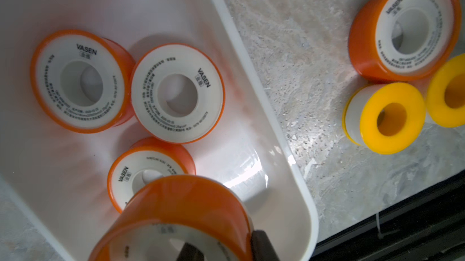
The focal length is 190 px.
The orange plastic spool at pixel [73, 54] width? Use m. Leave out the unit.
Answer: 0.072
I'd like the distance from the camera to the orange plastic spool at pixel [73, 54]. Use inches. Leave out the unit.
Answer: 5.4
